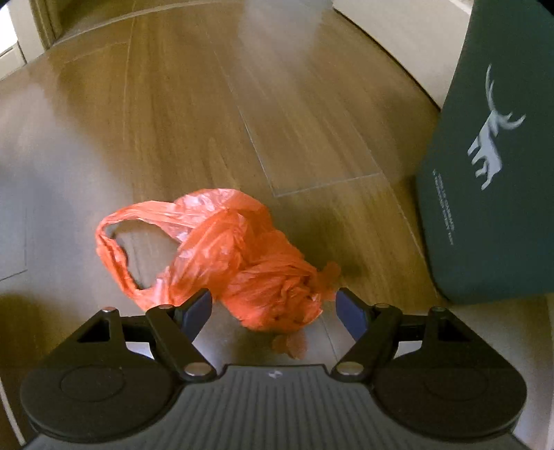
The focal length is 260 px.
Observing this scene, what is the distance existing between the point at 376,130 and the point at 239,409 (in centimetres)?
33.4

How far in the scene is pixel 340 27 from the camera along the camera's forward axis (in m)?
0.399

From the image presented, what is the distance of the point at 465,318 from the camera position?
0.247m

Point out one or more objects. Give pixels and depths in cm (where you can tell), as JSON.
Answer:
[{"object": "dark teal trash bin", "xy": [492, 173]}, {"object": "doorway", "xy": [21, 42]}, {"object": "crumpled orange plastic bag", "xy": [235, 260]}, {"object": "wooden floor", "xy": [173, 104], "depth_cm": 25.8}]

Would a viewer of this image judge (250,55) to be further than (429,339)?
Yes

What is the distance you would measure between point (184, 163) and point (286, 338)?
187mm

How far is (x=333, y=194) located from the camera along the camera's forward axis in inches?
10.11

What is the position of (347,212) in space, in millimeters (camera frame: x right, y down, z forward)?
(70, -20, 254)

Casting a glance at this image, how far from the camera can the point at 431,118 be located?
1.142 feet

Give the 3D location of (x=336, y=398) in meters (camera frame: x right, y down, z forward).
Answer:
(0.014, 0.039, 0.050)

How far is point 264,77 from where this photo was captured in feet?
0.956

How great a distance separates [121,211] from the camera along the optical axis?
201 mm

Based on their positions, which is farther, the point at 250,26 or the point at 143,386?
the point at 250,26

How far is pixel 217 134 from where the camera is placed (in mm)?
254

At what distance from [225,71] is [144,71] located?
0.114m

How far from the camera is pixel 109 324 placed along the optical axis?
0.075m

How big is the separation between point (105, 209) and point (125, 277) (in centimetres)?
7.4

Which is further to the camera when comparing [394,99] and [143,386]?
[394,99]
